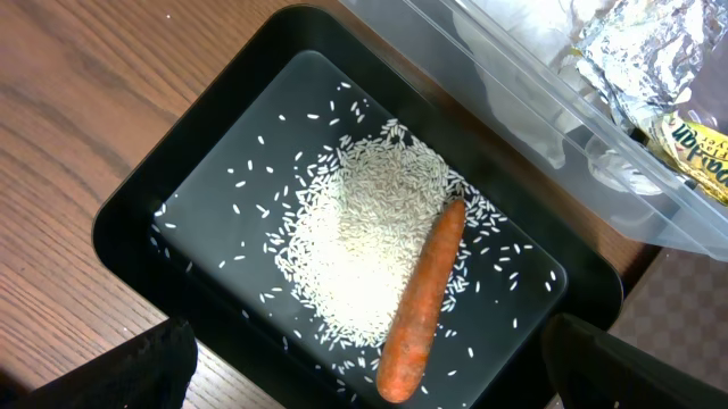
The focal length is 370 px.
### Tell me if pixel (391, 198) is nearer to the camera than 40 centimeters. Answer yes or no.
yes

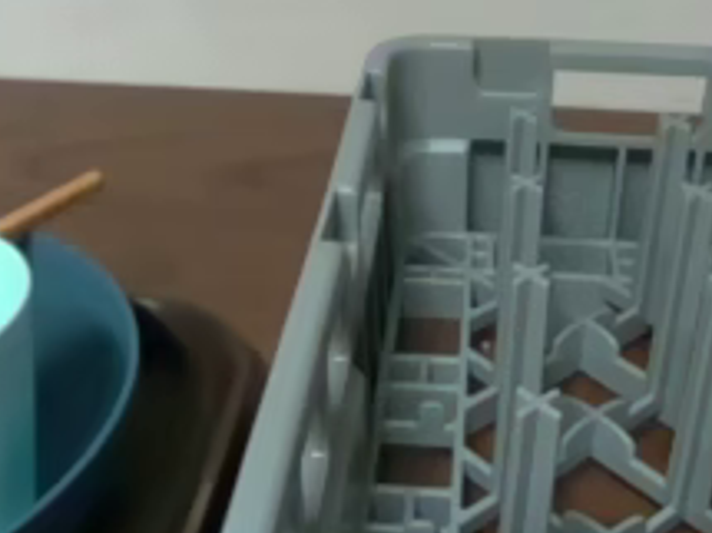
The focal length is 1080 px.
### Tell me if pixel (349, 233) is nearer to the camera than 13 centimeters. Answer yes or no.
no

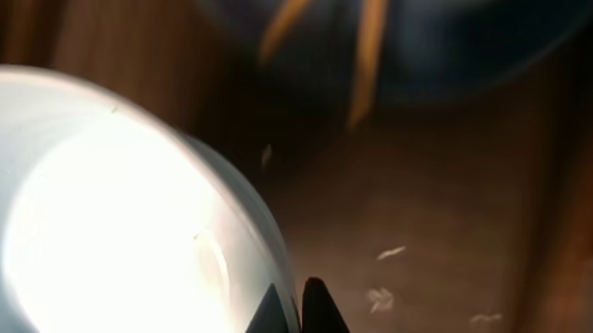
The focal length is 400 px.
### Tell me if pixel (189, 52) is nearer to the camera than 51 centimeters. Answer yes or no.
yes

